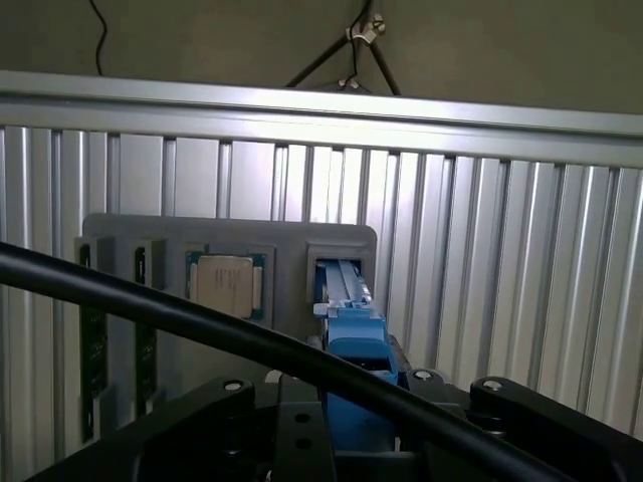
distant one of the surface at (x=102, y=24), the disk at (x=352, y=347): the surface at (x=102, y=24)
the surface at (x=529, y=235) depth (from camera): 0.288 m
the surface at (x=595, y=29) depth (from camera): 1.116 m
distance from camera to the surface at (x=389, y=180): 0.283 m
